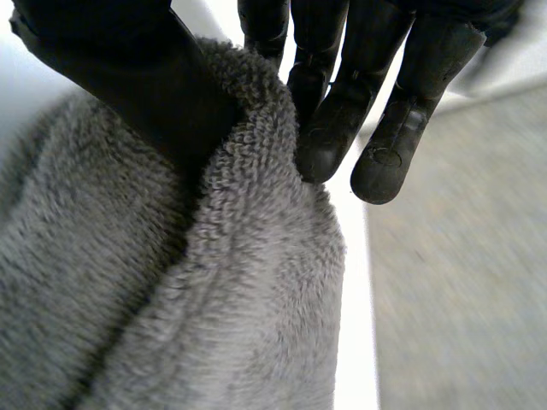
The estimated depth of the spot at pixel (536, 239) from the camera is 56.7 centimetres.
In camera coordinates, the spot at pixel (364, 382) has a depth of 51.4 centimetres.
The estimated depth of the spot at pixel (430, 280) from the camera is 61.6 centimetres.
